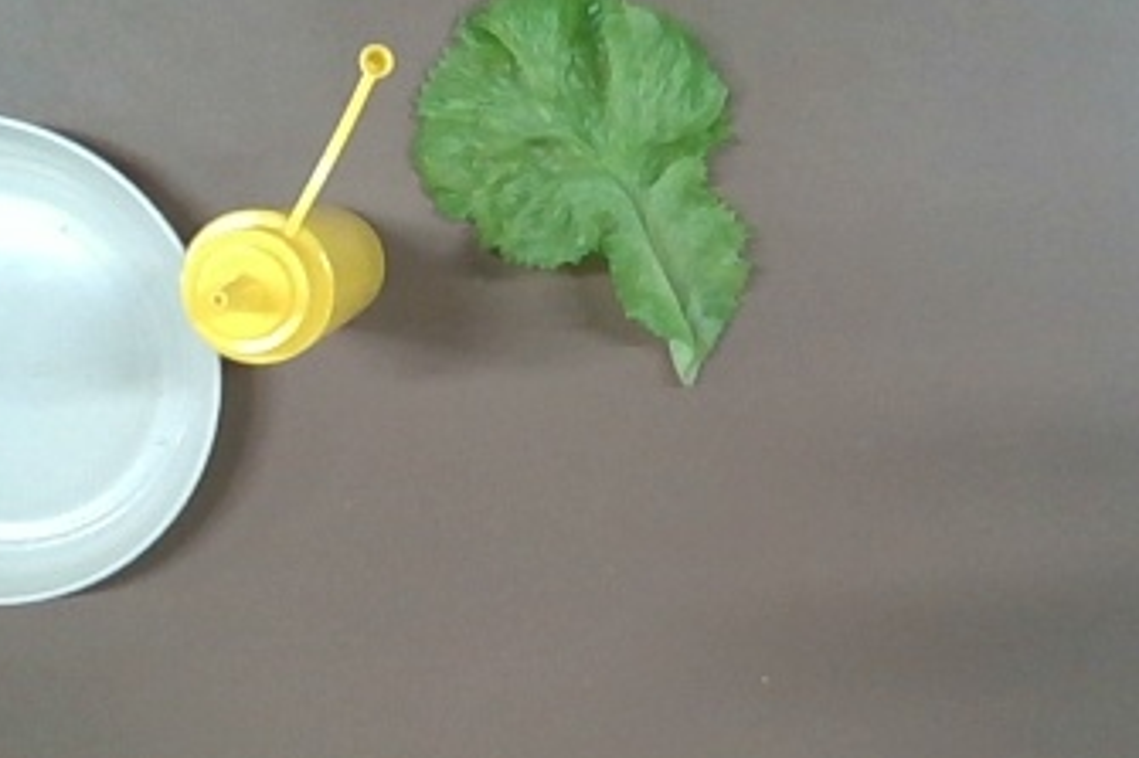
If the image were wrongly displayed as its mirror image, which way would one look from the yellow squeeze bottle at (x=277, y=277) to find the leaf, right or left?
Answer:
left
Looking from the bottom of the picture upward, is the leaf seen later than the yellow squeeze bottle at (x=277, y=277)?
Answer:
yes
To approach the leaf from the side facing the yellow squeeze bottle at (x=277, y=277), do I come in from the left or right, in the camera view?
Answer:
left
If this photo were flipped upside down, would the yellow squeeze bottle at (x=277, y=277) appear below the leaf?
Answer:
no
